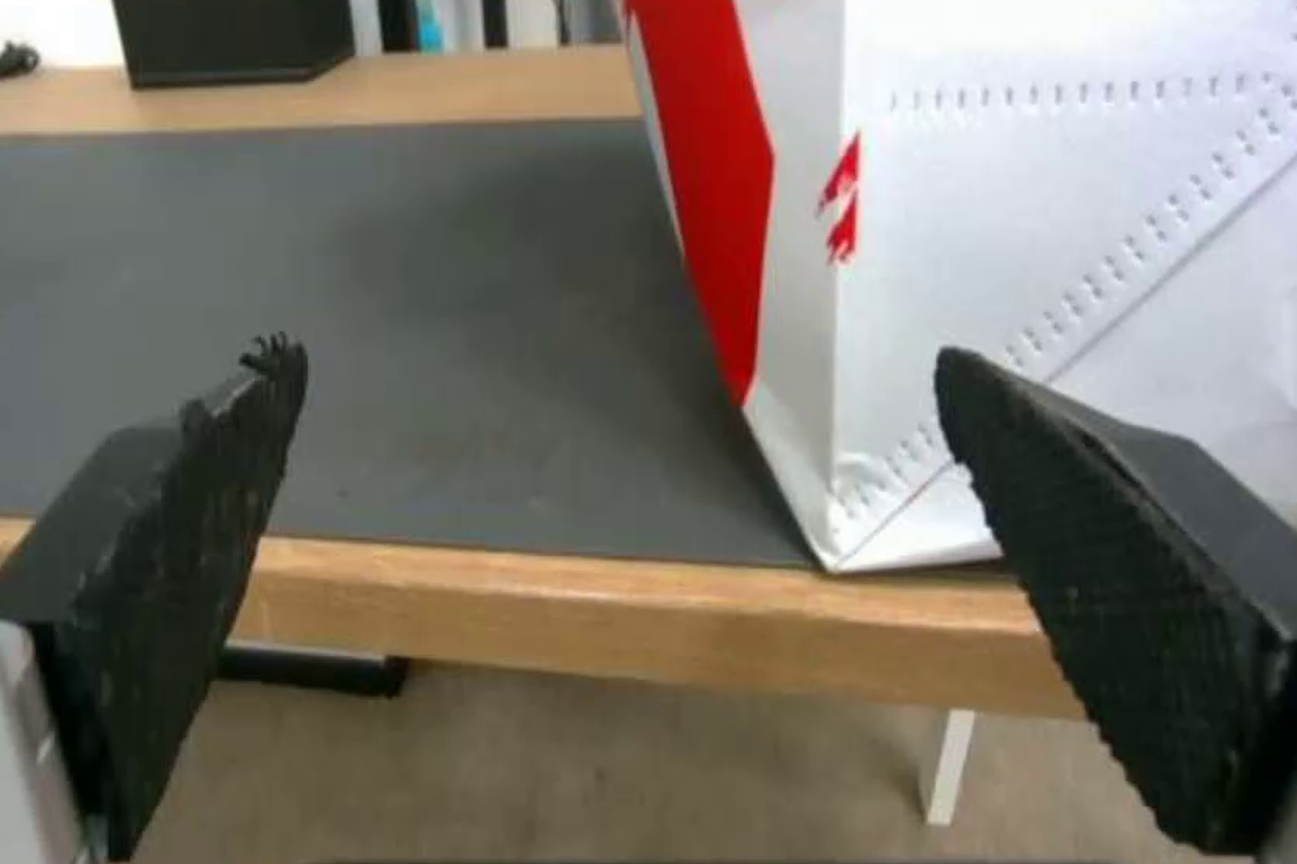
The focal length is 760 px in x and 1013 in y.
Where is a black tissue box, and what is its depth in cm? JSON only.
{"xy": [241, 14], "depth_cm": 74.9}
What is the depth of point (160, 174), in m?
0.566
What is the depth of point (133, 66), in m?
0.784
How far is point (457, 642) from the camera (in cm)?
26.6
